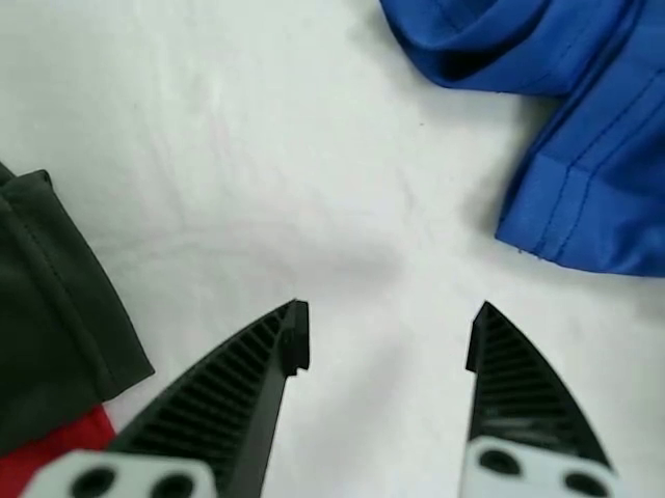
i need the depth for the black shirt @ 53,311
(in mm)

154 millimetres

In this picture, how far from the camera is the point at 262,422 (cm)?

9.6 centimetres

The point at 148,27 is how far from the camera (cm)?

16.1 centimetres

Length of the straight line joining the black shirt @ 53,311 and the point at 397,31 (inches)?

5.5 inches

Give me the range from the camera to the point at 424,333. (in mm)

159 millimetres

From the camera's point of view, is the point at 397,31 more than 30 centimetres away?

No

